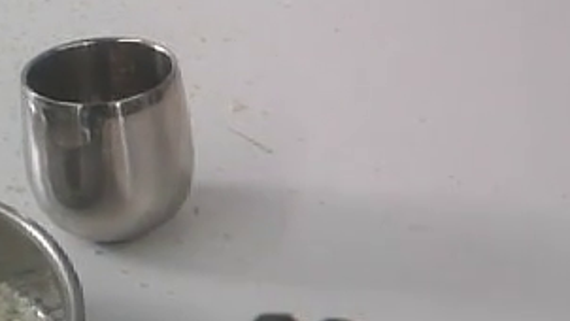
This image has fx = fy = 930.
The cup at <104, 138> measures 7.1 centimeters across.
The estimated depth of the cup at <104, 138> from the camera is 38.4 centimeters.
